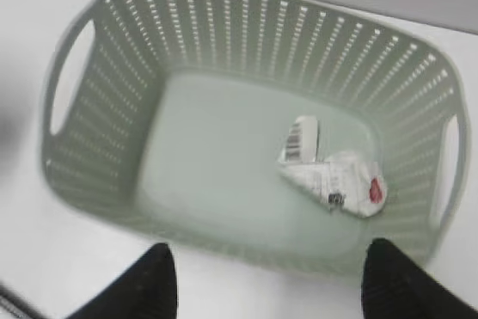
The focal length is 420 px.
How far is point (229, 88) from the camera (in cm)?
30.3
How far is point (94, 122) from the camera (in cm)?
25.1
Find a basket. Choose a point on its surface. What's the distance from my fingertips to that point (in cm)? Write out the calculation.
Where the fingertips would meet: pixel (272, 275), depth ≈ 12.1 cm
Basket: pixel (195, 86), depth ≈ 30.1 cm
Ahead = object depth − fingertip depth = 30.1 − 12.1 = 18.0 cm
Right of the fingertips ≈ -5.7 cm
Down from the fingertips ≈ -9.7 cm
Distance = √(ahead² + right² + down²) = √(18.0² + (-5.7)² + (-9.7)²) = 21.2 cm
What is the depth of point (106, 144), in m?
0.262
